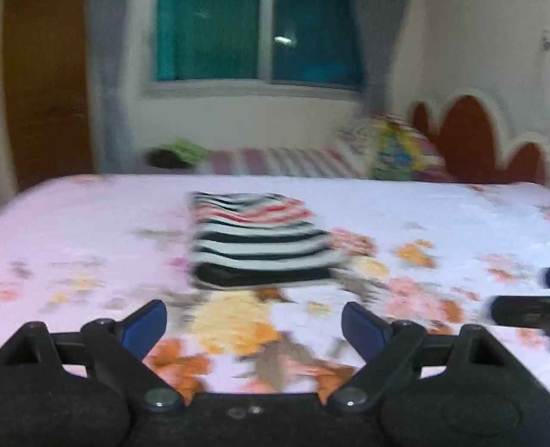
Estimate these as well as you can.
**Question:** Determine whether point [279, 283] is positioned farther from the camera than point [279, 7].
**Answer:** No.

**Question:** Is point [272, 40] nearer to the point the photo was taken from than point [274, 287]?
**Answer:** No.

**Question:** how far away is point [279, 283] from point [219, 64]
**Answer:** 2.0 m.

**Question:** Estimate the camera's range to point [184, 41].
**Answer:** 2.0 m.

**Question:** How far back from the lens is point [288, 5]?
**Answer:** 1.9 m.

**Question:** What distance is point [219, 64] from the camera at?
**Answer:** 2.1 m.

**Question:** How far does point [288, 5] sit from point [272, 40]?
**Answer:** 0.3 m.

